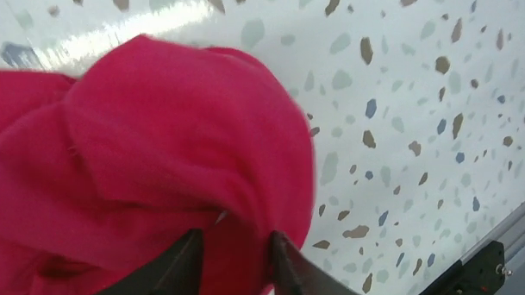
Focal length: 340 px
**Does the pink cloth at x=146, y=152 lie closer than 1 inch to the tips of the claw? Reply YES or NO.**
NO

